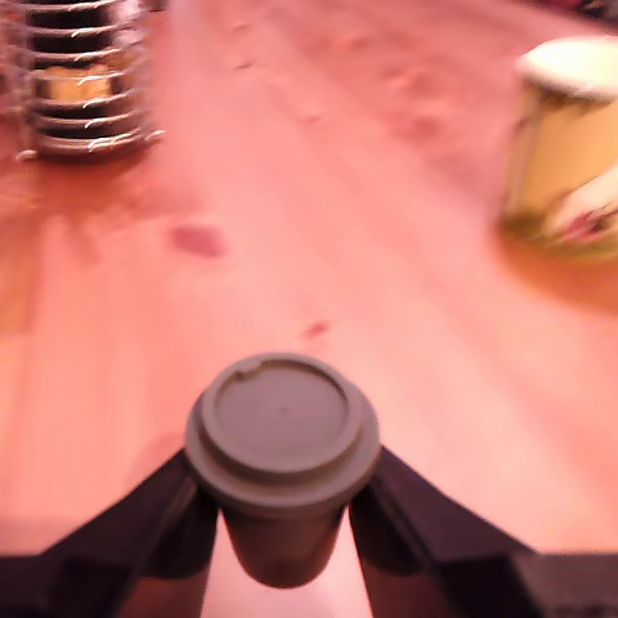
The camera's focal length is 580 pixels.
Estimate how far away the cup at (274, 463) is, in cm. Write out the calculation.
Actual span ≈ 3.1 cm
Endpoints: (188, 420), (348, 501)
Span in pixels = √((348 - 188)² + (501 - 420)²) = 179 px
Distance = focal length · actual span / span in pixels = 580 · 3.1 / 179 = 10.0 cm
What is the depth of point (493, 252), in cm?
28.3
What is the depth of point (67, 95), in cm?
33.5
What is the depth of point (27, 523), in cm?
16.9
